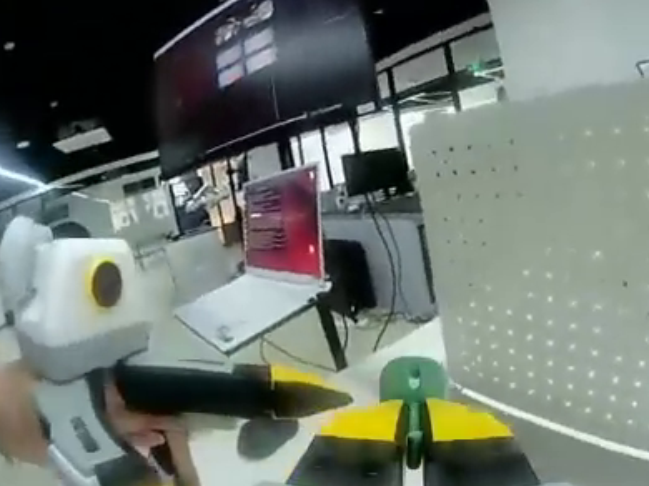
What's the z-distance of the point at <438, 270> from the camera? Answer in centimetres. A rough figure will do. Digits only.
42
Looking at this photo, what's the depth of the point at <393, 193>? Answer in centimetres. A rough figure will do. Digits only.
308
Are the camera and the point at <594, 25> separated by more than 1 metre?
yes
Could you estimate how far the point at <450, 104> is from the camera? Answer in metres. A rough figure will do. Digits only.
3.92
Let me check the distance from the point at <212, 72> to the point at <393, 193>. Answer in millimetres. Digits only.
2552
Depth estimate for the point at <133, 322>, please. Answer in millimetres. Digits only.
167
